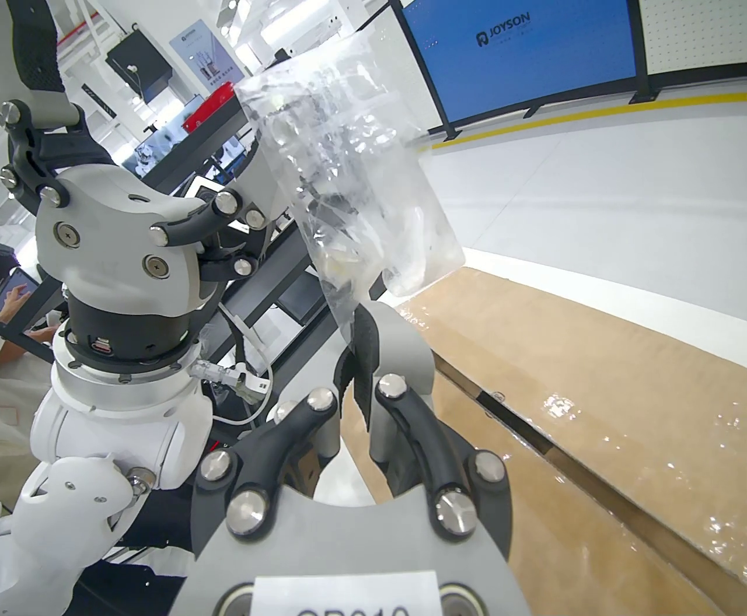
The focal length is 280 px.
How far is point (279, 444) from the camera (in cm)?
7.8
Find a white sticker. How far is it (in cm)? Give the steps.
Pixel: (390, 593)
Edge pixels: (253, 593), (439, 593)
Apparent size = 439 - 253 = 186 px
Actual size: about 3.8 cm
Distance from the camera = focal length * actual size / apparent size = 280 * 3.8 / 186 = 5.7 cm
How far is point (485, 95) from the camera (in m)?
2.00
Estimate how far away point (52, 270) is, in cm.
13.0
